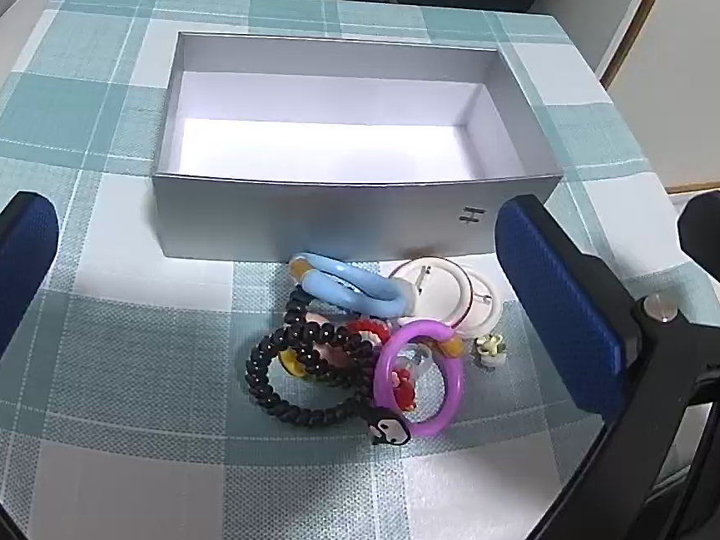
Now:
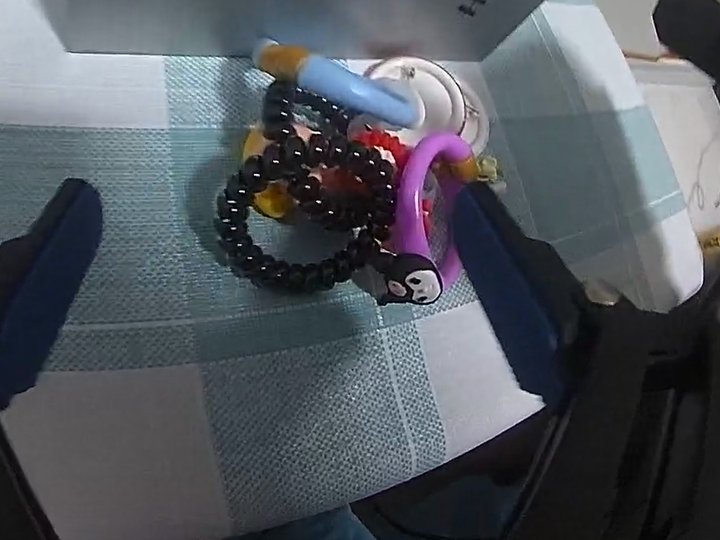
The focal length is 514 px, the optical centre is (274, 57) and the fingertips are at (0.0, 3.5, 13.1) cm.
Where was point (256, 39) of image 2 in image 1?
[302, 251]
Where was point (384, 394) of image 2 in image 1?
[364, 509]
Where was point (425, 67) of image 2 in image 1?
[440, 265]
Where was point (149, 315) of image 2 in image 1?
[196, 430]
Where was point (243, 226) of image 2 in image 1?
[265, 379]
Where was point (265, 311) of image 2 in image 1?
[280, 438]
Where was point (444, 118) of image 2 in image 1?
[451, 305]
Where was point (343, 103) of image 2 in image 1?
[335, 304]
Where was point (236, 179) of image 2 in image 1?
[257, 349]
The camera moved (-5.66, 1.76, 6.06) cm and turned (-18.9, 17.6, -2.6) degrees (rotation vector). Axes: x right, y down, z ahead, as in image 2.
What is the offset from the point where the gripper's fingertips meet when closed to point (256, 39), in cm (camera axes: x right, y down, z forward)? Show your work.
Same point in image 1: (302, 251)
Lens distortion: small
Corrected for the turn = (302, 251) rotated by (18.9, -17.6, 2.6) degrees = (138, 72)
Parallax in x = 138 - 256 = -118 px
Pixels from centre = 138 - 274 = -136 px
Depth = (focal length · move right - pixels from centre · move ahead) / parallax = (514 · (-5.66) - (-136) · 6.06) / (-118) = (-2909.24 - (-824.16)) / (-118) = -2085.08 / (-118) = 17.7 cm
Right of the camera = (x - centre x) · depth / focal length = (256 - 274) · 17.7 / 514 = -0.6 cm
Down from the camera = (y - centre y) · depth / focal length = (39 - 57) · 17.7 / 514 = -0.6 cm
Offset = (right, down, depth) - fingertips = (-0.6, -0.6, 17.7) - (0.0, 3.5, 13.1) = (-0.6, -4.1, 4.6) cm
Between the fingers? no
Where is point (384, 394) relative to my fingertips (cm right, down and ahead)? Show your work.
Same point in image 1: (364, 509)
Lens distortion: large, but it has little effect on this depth
Corrected for the turn = (364, 509) rotated by (18.9, -17.6, 2.6) degrees = (188, 268)
Parallax in x = 188 - 384 = -196 px
Pixels from centre = 188 - 274 = -86 px
Depth = (focal length · move right - pixels from centre · move ahead) / parallax = (514 · (-5.66) - (-86) · 6.06) / (-196) = (-2909.24 - (-521.16)) / (-196) = -2388.08 / (-196) = 12.2 cm
Right of the camera ≈ 3.2 cm
Down from the camera ≈ 9.7 cm
Offset = (right, down, depth) - fingertips = (3.2, 9.7, 12.2) - (0.0, 3.5, 13.1) = (3.2, 6.2, -0.9) cm
Between the fingers? no
